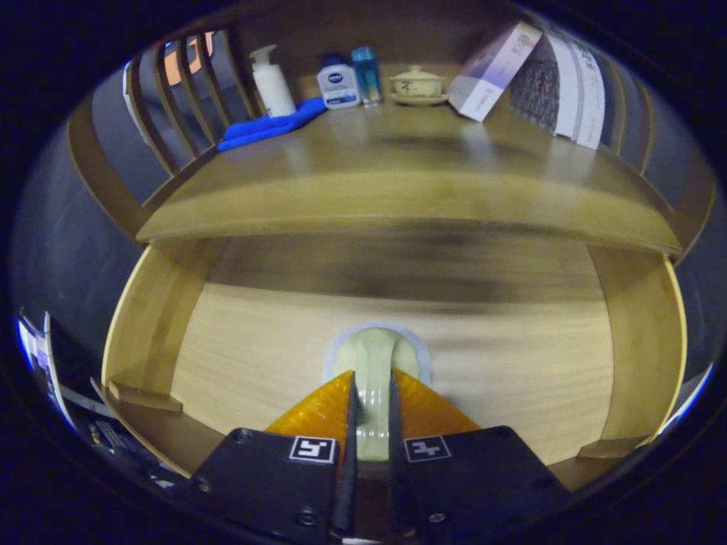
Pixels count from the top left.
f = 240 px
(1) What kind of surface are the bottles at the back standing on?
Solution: A wooden tabletop
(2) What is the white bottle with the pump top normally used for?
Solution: It is used to dispense a liquid such as lotion or soap.
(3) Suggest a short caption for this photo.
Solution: Robot gripper reaching into an open drawer
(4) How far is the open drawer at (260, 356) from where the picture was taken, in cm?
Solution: 21.5 centimeters.
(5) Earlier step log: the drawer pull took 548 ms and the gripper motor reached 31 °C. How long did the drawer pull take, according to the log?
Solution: 548 ms
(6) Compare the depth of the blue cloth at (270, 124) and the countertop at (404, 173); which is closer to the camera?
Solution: The countertop.
